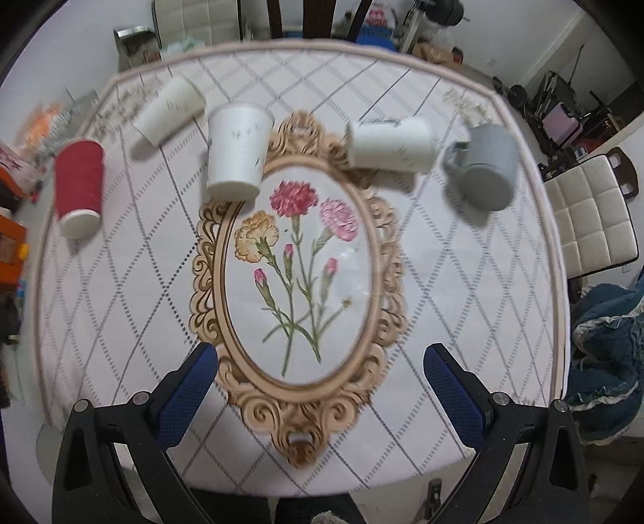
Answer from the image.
The actual distance between the grey mug at pixel (485, 165) and the tablecloth at pixel (463, 282) is close to 5.5 inches.
The tablecloth at pixel (463, 282) and the spot at (304, 425) differ in depth, and the closer of them is the spot at (304, 425).
As far as I can tell, the spot at (303, 147) is 10.4 inches from the camera.
From the viewpoint of this photo, the grey mug at pixel (485, 165) is 8.5 inches away.
The difference in camera distance, the spot at (336, 144) minus the spot at (221, 448), is 3.1 inches.
In the real scene, the spot at (303, 147) and the spot at (209, 224) are separated by 5.5 inches, point to point.
